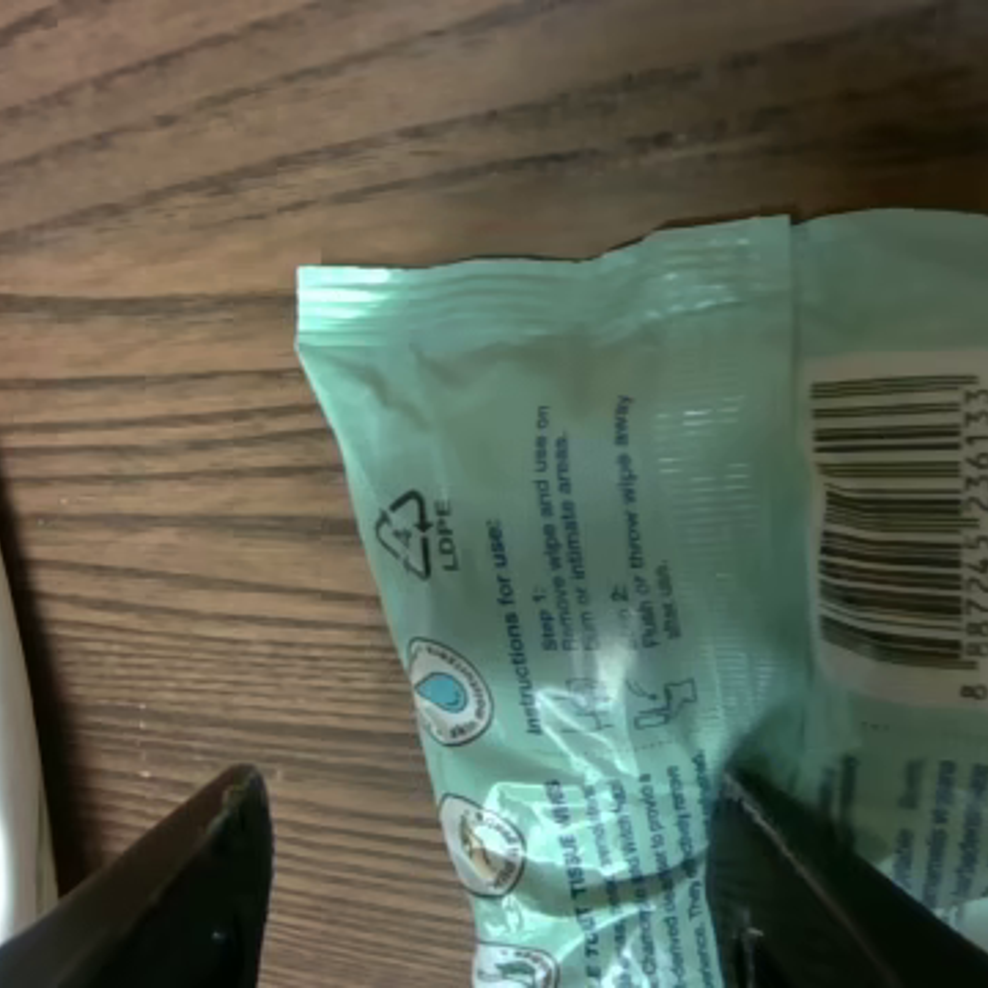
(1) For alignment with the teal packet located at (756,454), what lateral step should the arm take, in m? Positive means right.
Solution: 0.026
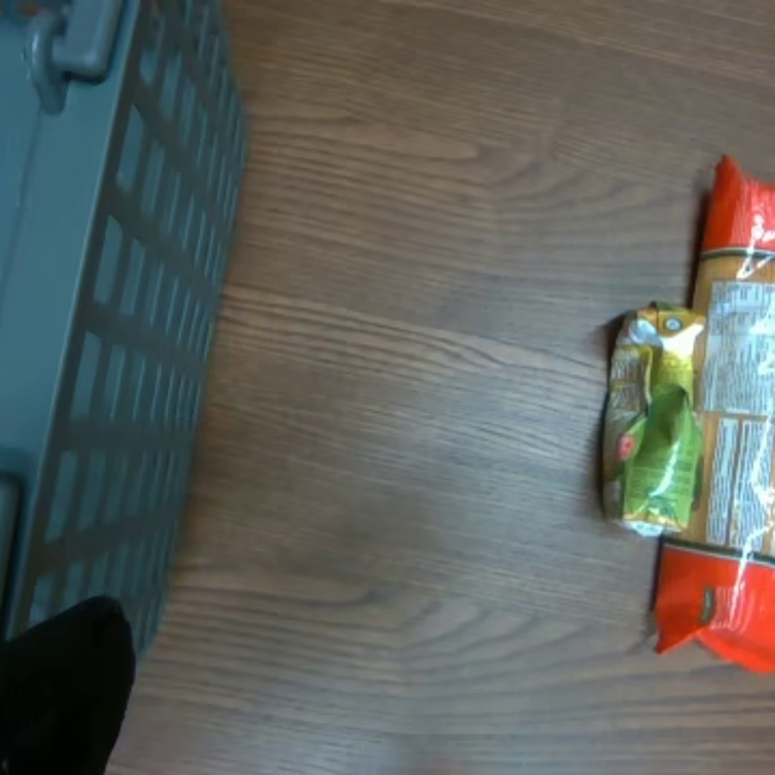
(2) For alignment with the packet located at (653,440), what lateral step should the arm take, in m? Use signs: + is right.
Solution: 0.092
